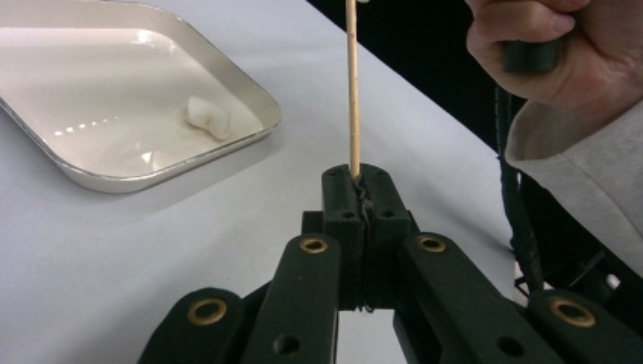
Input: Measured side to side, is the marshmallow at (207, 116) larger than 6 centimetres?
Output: no
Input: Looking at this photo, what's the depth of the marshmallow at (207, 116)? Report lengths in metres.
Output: Looks like 0.231 metres.
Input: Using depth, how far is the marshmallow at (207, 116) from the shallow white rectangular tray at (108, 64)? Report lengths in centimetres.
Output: It's about 7.1 centimetres.
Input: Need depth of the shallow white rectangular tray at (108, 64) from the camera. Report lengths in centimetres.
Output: It's about 21.9 centimetres away.
